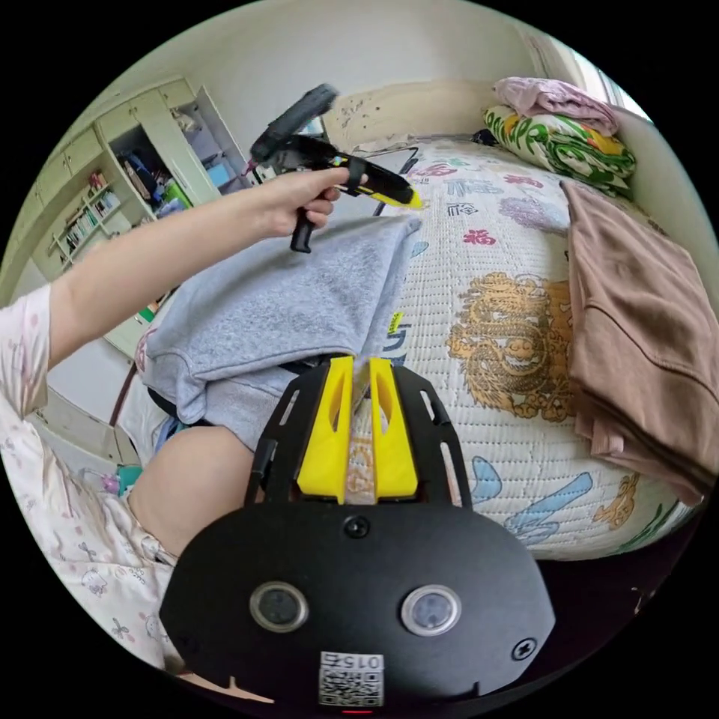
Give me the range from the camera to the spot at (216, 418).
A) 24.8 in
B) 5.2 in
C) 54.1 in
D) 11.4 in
D)
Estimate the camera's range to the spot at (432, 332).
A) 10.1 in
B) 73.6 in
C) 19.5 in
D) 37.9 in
A)
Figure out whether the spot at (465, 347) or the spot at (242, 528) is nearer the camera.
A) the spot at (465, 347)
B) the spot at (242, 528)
B)
